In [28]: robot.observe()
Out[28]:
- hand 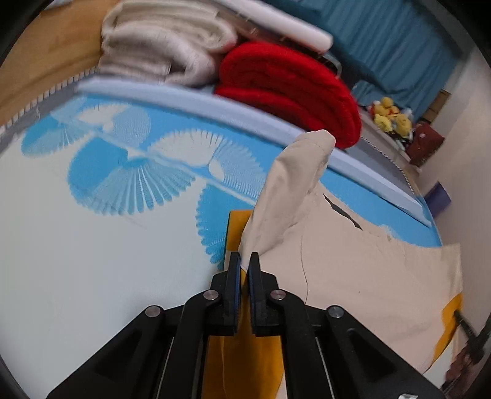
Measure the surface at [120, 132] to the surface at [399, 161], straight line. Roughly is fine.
164 centimeters.
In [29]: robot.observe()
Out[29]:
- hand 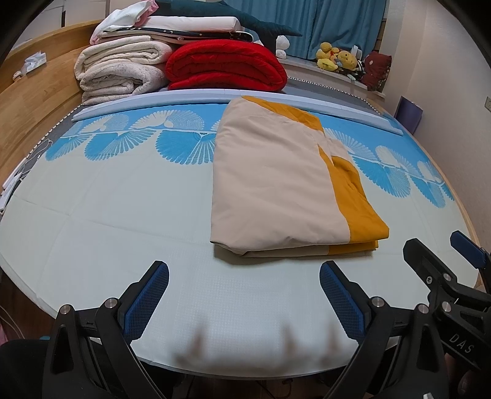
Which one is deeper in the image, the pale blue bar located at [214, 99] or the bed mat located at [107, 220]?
The pale blue bar.
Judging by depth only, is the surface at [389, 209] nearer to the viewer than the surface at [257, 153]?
No.
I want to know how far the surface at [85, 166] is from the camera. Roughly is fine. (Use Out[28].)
26 centimeters.
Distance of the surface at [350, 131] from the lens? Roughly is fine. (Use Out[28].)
57 centimeters.
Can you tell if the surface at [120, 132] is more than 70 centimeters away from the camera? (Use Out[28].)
No.
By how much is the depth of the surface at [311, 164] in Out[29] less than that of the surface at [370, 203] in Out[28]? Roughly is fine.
22 centimeters.
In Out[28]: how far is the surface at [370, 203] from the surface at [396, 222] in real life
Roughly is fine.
19 centimeters.
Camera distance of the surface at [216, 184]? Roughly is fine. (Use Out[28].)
35 centimeters.
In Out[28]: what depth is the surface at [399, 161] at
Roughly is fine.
105 centimeters.
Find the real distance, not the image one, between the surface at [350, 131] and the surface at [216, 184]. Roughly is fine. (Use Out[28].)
55 centimeters.
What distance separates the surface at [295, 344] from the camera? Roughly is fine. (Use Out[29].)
20 centimeters.
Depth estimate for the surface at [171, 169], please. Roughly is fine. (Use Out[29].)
40 centimeters.
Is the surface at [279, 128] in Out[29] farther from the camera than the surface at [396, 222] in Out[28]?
No.
